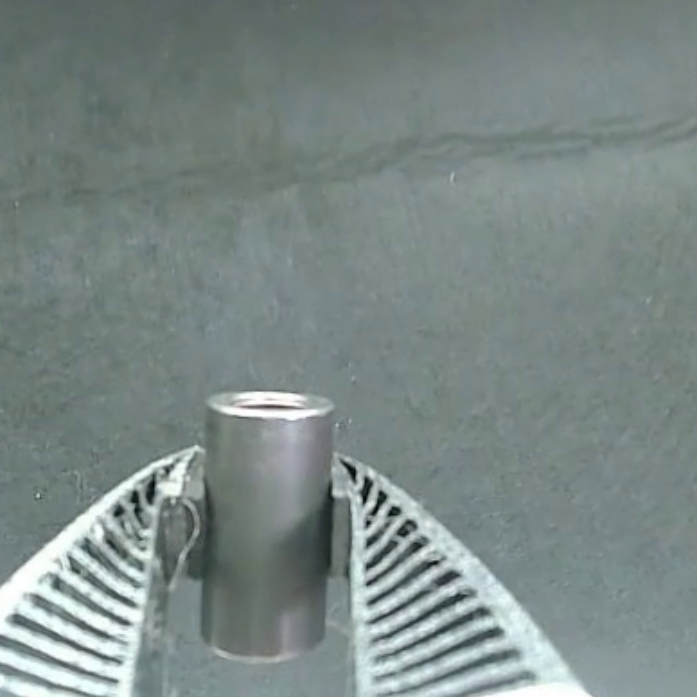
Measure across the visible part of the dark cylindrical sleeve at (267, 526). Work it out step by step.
Physical span ~ 1.9 cm
Edges: (205, 523), (332, 530)
Span in the image = sqrt((332 - 205)**2 + (530 - 523)**2) = 127 px
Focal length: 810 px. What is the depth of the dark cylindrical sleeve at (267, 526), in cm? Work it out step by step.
Distance = focal length * physical span / span in the image = 810 * 1.9 / 127 = 12.1 cm
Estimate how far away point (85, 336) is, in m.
0.306
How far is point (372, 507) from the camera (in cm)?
11.8
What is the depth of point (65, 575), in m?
0.100
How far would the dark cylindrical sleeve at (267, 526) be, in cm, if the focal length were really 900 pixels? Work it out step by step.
Distance = focal length * physical span / span in the image = 900 * 1.9 / 127 = 13.5 cm
